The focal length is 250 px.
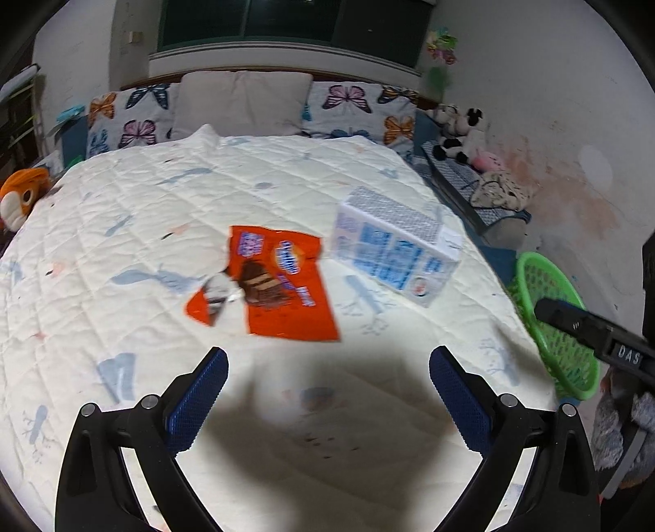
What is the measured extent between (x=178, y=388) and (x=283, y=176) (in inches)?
12.80

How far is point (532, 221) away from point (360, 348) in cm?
115.6

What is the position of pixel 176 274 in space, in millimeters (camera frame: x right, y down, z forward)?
(-135, -3, 198)

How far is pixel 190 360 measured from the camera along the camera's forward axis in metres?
0.153

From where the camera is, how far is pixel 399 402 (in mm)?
161

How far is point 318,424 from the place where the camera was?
5.63 inches

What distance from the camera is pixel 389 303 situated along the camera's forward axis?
0.716 feet

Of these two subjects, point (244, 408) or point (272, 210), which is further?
point (272, 210)

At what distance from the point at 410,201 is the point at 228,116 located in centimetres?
89.9

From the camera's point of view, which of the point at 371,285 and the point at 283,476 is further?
the point at 371,285

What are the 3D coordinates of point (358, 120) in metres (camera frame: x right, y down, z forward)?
(0.140, -0.698, 0.950)

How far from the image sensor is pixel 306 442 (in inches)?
5.26

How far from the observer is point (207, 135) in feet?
1.281

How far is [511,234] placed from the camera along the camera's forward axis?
0.854 metres

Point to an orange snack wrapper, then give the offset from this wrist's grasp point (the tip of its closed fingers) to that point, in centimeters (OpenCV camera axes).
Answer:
(283, 287), offset (-3.3, -2.8, 6.0)

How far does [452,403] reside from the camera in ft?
0.266

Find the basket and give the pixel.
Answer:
(561,350)

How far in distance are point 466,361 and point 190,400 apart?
0.210 m

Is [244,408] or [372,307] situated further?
[372,307]

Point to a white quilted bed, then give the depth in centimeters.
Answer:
[205,197], 27.9 centimeters

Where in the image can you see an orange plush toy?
(21,197)
